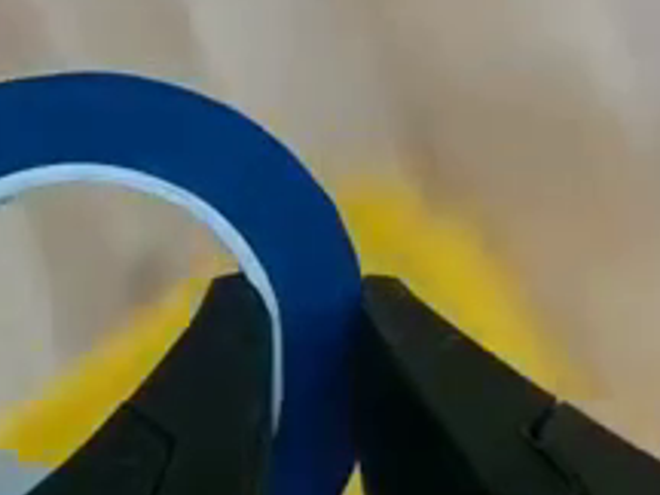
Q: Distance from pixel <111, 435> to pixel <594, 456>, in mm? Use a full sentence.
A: The direct distance between pixel <594, 456> and pixel <111, 435> works out to 33 millimeters.
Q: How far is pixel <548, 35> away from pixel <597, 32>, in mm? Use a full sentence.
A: Pixel <548, 35> and pixel <597, 32> sit about 9 millimeters from each other.
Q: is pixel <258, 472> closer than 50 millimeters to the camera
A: No
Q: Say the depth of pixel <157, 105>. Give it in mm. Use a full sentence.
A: Along the camera's viewing axis, pixel <157, 105> is 100 millimeters out.
